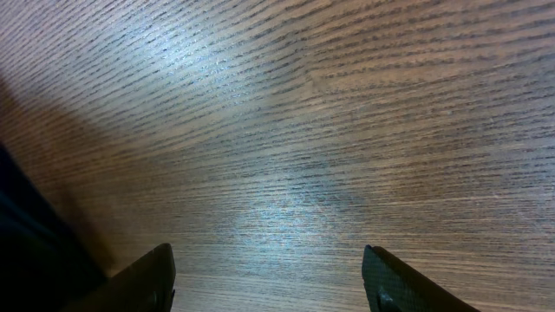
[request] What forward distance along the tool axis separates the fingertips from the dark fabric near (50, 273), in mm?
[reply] 76 millimetres
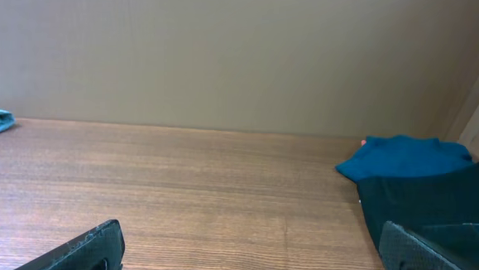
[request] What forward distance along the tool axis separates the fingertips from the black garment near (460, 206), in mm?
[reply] 235 millimetres
